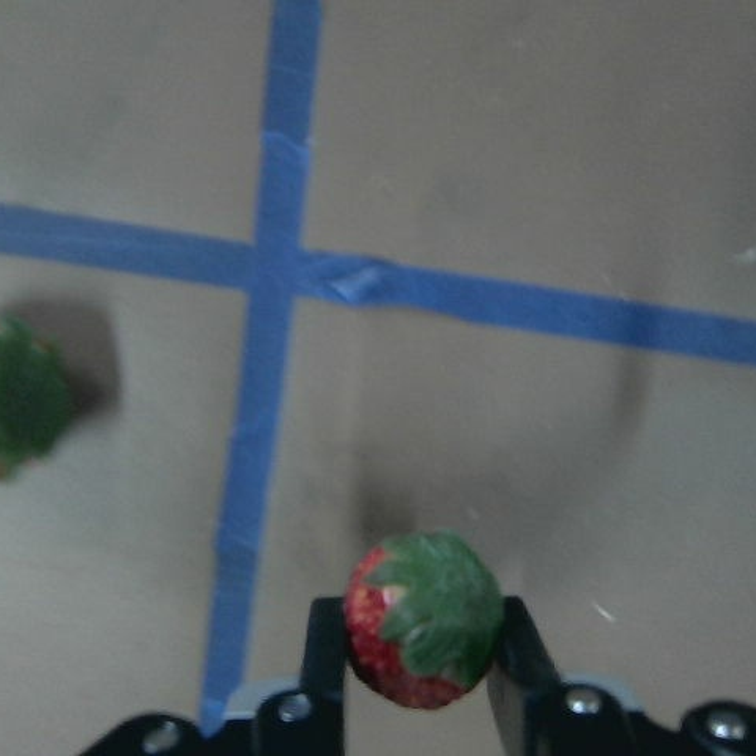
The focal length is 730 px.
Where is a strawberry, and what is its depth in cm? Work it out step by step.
Position in the image: (424, 602)
Edge pixels: (423, 534), (423, 707)
Size in pixels = 707 - 534 = 173 px
Real size: about 3.2 cm
Depth = focal length * real size / size in pixels = 730 * 3.2 / 173 = 13.5 cm
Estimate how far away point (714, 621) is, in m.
0.187
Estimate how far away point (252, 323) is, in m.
0.173
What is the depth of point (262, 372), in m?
0.175
